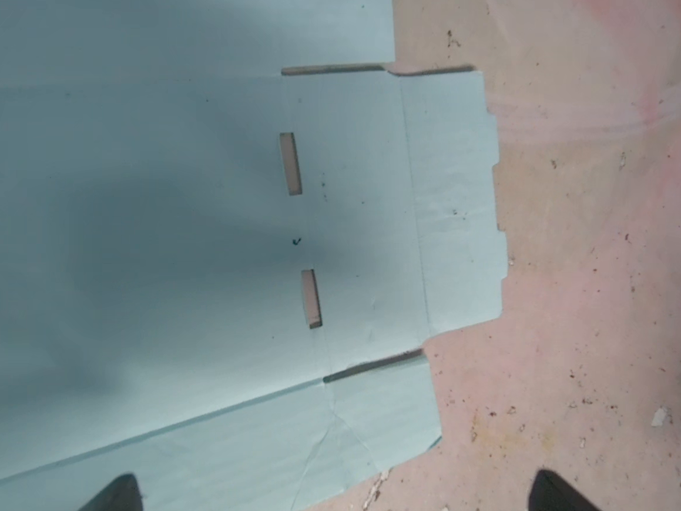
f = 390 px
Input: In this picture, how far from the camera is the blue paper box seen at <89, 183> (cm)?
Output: 11.8 centimeters.
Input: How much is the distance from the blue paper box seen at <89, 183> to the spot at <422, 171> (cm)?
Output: approx 11.7 centimeters
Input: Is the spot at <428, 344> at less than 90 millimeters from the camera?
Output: no
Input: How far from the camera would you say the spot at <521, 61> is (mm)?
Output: The depth is 178 millimeters.
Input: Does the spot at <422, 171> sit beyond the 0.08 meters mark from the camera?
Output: yes
